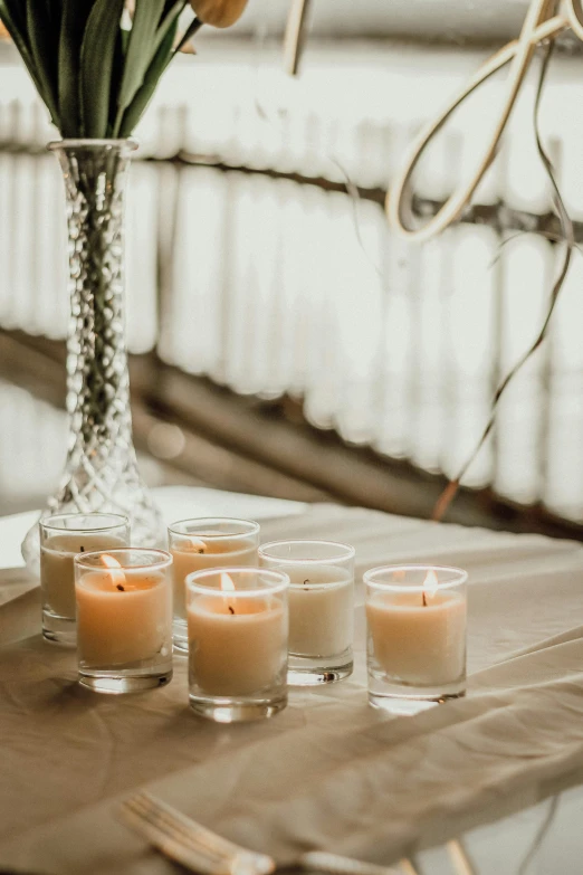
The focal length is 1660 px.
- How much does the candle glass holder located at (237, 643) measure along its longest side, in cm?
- Approx. 6.7 centimetres
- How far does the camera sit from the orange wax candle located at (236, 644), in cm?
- Approx. 72.4 centimetres
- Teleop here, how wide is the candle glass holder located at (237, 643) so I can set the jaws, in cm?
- Approx. 4.3 centimetres
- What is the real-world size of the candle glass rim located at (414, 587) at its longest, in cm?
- Approx. 4.8 centimetres
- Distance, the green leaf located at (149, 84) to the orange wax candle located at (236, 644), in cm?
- Approx. 36.0 centimetres
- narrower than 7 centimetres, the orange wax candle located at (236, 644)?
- Yes
